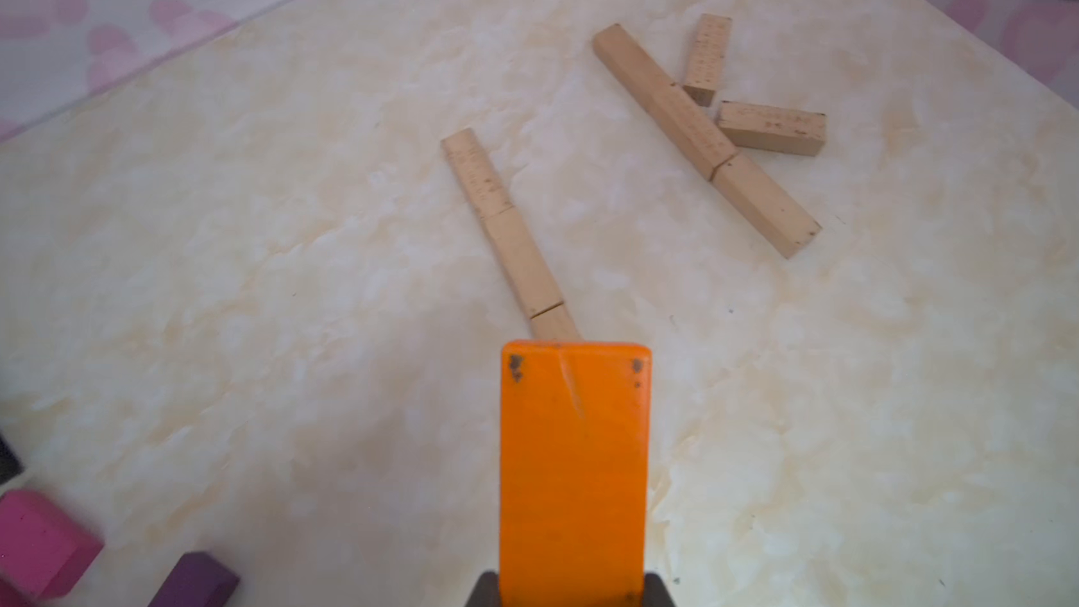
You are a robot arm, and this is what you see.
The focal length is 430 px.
At its longest, the plain wood block at 744,183 measures roughly 76 millimetres.
The range from the camera to the orange block at 577,389 is 80 millimetres.
From the look of it, the plain wood block at 744,183 is 296 millimetres from the camera.
The Euclidean distance from the plain wood block at 744,183 to the orange block at 577,389 measures 271 millimetres.
